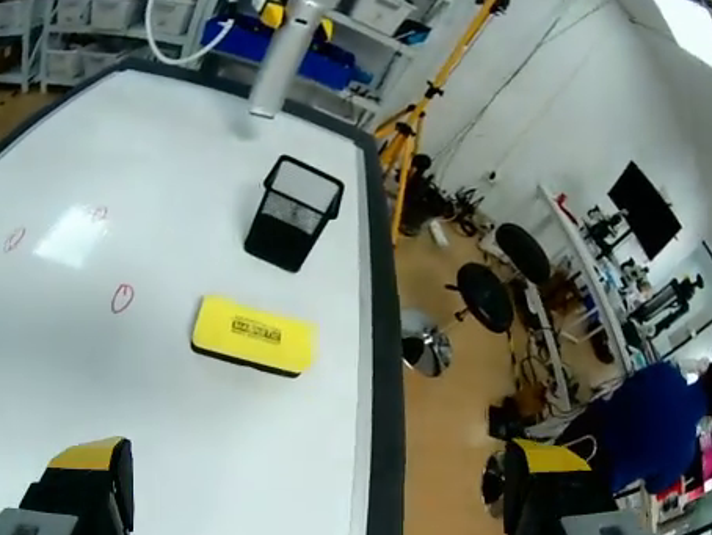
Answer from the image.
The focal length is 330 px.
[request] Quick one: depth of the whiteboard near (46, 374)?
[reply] 17.3cm
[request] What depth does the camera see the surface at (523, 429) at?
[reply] 154.0cm
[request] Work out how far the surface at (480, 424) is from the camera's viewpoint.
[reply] 145.9cm
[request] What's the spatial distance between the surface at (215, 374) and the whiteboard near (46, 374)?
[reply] 16.0cm
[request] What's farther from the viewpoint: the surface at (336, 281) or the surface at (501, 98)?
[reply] the surface at (501, 98)
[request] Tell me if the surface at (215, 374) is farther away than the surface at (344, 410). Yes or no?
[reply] no
